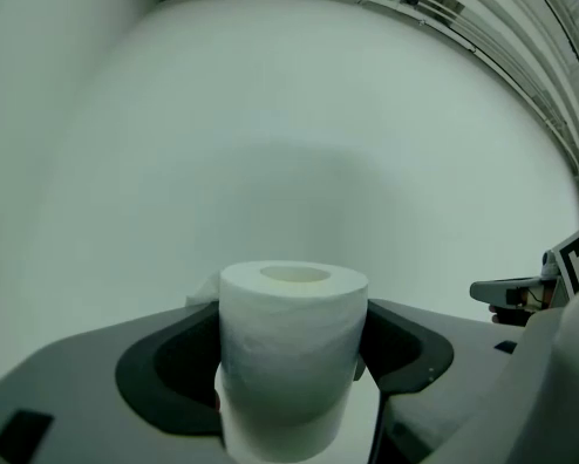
| straight-line distance the surface at column 354, row 216 to the surface at column 288, row 88 (inches) | 15.3 |
| lens-to-surface at column 354, row 216 distance (inches) | 14.9 |
| the roll at pixel column 292, row 356 camera distance (inches) | 2.9 |
| the surface at column 453, row 196 depth (inches) | 15.9 |
